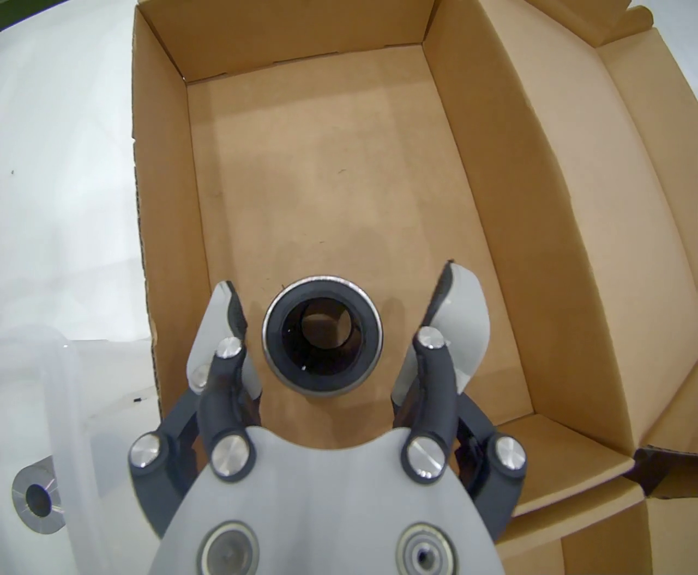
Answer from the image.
[request] what's the real distance the point at (x=272, y=421) to the point at (x=439, y=186)
[cm] No need to be exact. Write numbers in words.
[reply] twenty centimetres
[request] What's the extra depth of the point at (x=497, y=128) beyond the point at (x=611, y=291) (cm)? No need to be exact. Write numbers in words.
[reply] four centimetres
[request] Estimate the distance from the camera to the point at (x=272, y=421). [cm] No need to be exact. Write numbers in words.
[reply] seventeen centimetres
[request] Work out how far the point at (x=524, y=42) is from the camera's viewpoint. [cm] No need to be exact. Write numbers in words.
[reply] fifteen centimetres
[request] What's the camera's distance to the point at (x=511, y=21) (cm)? No need to be exact. Write numbers in words.
[reply] fifteen centimetres
